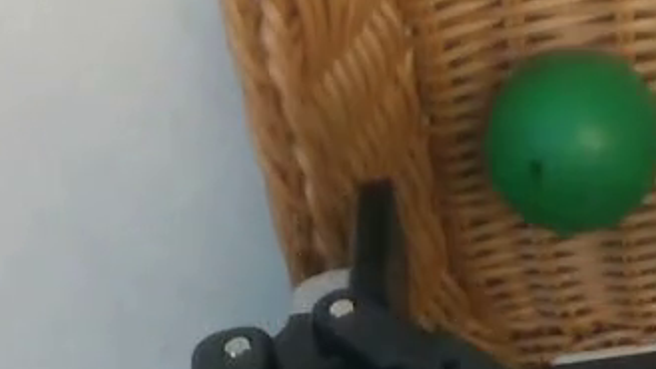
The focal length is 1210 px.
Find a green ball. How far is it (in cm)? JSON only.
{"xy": [573, 144], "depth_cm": 28.2}
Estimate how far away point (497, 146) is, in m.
0.294
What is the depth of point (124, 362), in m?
0.400
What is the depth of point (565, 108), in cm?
28.2
